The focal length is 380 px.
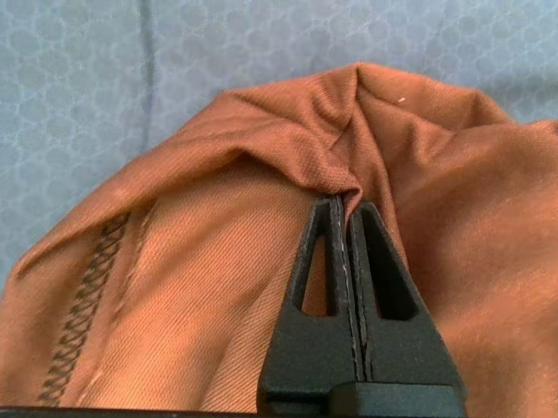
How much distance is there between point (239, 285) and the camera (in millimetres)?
118

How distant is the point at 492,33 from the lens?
0.396ft

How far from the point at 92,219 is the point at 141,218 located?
1.3 cm

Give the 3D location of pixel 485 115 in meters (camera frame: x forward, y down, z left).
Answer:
(0.111, -0.029, -0.064)

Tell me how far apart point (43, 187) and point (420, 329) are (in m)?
0.11

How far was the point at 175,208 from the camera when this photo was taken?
4.48 inches

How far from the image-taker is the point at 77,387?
122 mm

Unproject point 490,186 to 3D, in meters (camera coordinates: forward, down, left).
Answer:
(0.098, -0.006, -0.057)

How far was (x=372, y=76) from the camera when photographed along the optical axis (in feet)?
0.37

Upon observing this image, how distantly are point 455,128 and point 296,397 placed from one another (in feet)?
0.31

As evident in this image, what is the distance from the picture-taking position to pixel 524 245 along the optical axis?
3.61 inches

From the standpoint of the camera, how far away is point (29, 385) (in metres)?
0.12

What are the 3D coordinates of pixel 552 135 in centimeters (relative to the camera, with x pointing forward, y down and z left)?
(9.0, -1.9, -7.0)

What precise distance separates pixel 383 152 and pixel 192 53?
0.07m

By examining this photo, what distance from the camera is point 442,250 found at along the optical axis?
4.14 inches

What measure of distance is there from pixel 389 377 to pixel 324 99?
0.262 feet

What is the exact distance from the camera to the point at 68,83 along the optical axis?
11.8cm

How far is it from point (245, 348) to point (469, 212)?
0.08 m
